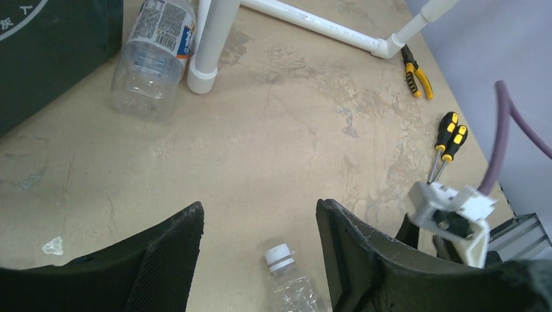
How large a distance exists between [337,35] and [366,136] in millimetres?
204

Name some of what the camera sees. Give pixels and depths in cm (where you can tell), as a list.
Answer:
- bin (52, 52): 24.5 cm
- clear labelled bottle (153, 55)

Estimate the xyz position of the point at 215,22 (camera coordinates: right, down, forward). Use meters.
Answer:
(-0.063, -0.134, 0.273)

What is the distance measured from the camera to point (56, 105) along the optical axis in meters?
0.304

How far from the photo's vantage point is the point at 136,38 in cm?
30.7

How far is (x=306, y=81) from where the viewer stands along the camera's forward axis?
47.5cm

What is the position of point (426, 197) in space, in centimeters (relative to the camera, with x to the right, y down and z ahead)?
(11.7, 3.1, 22.3)

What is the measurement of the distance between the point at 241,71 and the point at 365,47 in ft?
0.917

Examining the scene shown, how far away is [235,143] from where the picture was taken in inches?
14.93

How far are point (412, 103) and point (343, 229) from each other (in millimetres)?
556

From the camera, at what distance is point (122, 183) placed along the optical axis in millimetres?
305

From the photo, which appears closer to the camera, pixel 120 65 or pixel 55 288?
pixel 55 288

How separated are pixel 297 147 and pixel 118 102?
23.9 cm

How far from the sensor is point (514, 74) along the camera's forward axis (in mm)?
599

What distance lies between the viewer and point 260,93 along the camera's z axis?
0.426 meters

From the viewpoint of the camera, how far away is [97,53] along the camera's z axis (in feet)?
1.009

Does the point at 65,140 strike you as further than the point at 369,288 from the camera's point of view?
Yes
